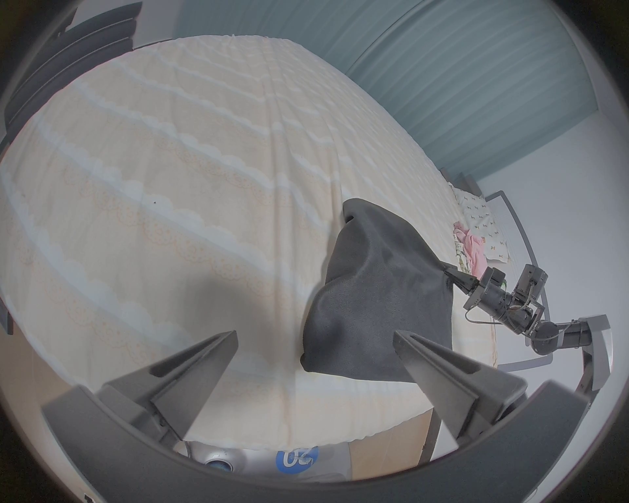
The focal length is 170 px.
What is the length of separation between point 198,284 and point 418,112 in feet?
5.75

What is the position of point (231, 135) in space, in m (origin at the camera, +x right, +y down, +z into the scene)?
(-0.092, -0.131, 0.158)

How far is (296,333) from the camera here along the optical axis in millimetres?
128

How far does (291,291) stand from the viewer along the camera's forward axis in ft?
0.45

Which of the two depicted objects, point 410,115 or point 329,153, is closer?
point 329,153

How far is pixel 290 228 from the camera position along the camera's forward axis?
157 millimetres

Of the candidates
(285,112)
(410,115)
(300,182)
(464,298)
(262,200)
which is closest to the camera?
(262,200)

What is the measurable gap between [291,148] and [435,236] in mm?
446

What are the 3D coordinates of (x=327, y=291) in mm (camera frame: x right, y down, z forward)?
(12, 34, 143)

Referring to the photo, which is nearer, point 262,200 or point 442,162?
point 262,200

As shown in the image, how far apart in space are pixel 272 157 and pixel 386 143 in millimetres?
471

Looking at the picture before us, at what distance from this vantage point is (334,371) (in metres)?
0.12

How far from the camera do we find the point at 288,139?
0.20 metres

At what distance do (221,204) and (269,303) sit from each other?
9.1 centimetres

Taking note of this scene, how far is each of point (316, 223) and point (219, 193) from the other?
0.326 feet

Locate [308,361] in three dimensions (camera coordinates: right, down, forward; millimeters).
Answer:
(-4, 86, 119)

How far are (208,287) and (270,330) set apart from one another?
0.180 feet

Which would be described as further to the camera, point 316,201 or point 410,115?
point 410,115

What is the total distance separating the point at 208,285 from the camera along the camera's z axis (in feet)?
0.35

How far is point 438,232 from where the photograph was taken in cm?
45.1

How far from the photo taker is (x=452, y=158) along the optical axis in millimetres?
1274

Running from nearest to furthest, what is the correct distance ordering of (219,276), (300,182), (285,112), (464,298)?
1. (219,276)
2. (300,182)
3. (285,112)
4. (464,298)

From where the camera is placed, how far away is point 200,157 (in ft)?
0.43
